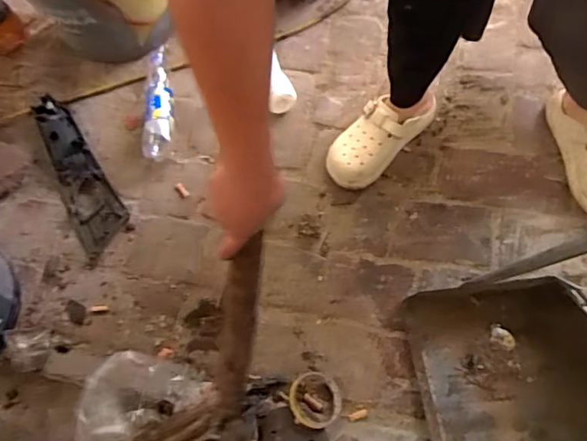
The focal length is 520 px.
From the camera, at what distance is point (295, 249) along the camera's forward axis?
918 mm

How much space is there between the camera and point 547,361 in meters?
0.779

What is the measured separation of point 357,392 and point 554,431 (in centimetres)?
28.9

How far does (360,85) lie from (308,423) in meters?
0.629

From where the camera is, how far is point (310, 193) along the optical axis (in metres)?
0.945

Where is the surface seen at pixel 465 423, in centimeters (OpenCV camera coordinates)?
(25.9, 30.2, 77.9)

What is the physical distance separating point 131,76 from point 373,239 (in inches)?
24.10

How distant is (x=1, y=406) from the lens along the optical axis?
2.823 feet

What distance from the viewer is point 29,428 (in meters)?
0.846

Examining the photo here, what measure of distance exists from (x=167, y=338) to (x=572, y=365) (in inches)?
25.02

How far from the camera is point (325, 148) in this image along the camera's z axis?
981 millimetres

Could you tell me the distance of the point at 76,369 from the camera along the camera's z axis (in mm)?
885

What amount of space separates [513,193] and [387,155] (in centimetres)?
23.8

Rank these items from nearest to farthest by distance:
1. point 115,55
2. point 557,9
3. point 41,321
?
point 557,9
point 41,321
point 115,55

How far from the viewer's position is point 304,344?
864 mm

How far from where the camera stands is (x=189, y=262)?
36.90 inches

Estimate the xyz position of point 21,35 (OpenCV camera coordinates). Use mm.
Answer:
(-568, -390, 1119)

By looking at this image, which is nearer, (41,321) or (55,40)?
(41,321)

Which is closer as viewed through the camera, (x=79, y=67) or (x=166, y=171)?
(x=166, y=171)

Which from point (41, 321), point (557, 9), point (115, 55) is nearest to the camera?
point (557, 9)

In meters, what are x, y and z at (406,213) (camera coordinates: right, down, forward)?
(0.202, -0.013, 0.914)

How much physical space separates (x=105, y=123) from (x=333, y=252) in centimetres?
52.7
